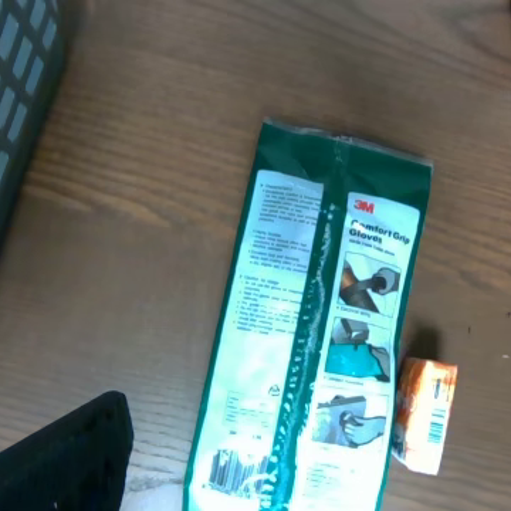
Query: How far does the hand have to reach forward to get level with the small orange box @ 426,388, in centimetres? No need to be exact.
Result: 18 cm along the approach axis.
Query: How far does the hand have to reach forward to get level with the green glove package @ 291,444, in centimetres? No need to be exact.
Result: 15 cm along the approach axis.
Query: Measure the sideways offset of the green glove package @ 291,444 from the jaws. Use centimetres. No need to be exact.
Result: 2 cm left, approximately.
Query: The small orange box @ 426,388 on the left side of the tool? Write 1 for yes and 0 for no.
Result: 0
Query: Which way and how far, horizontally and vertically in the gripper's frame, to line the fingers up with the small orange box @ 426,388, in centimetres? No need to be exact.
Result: It's 7 cm right and 15 cm down in the gripper's frame.
